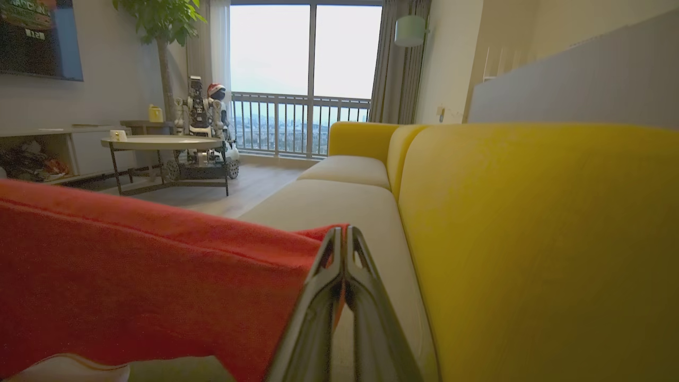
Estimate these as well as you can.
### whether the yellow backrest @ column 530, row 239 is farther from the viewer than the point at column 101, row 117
No.

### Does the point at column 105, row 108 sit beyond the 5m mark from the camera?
No.

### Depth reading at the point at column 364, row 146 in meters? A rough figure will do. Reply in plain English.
The distance between the lens and the point at column 364, row 146 is 2.6m.

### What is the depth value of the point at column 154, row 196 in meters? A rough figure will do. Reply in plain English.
Seen from the camera, the point at column 154, row 196 lies at a depth of 2.1m.

